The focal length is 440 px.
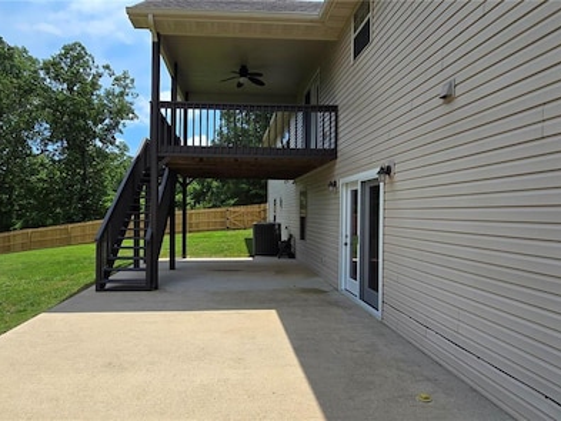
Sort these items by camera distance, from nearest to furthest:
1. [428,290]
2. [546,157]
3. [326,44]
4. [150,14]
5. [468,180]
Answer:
[546,157] < [468,180] < [428,290] < [150,14] < [326,44]

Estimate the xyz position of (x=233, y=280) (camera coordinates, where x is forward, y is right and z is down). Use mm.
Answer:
(8852, -964, 1410)

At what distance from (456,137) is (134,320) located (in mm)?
4291

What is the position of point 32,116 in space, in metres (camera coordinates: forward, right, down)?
(25.29, -14.79, -5.60)

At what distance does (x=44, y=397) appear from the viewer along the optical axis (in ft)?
10.5

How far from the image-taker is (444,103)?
4128mm

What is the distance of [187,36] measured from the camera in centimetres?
806

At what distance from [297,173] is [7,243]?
1591 cm

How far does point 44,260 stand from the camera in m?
13.0

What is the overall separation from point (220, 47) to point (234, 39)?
59 cm

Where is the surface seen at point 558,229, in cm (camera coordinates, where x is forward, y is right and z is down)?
(274, 164, 11)

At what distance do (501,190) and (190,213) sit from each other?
20.4 metres

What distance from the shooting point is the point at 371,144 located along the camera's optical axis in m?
6.17

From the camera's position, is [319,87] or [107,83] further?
[107,83]

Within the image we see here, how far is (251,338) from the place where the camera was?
4.79 meters

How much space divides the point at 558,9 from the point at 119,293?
6881mm

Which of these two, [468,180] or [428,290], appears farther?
[428,290]

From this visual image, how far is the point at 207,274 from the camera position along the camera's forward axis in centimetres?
960

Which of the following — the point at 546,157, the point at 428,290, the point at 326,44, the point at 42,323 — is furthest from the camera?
the point at 326,44

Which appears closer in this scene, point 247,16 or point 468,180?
point 468,180

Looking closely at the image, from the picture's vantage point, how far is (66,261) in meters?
12.2

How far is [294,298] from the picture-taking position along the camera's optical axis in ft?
23.0

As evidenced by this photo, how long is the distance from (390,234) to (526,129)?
2.63m
